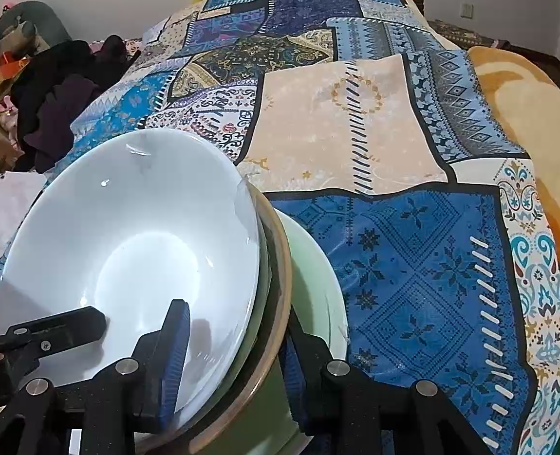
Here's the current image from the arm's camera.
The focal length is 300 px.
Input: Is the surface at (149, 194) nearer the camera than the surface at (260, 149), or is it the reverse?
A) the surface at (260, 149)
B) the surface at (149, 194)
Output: B
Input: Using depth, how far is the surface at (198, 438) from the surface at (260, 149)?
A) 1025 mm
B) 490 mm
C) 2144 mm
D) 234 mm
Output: D
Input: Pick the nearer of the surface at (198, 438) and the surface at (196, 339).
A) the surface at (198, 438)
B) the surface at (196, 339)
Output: A
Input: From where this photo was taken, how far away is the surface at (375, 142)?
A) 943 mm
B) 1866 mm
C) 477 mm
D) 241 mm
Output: D
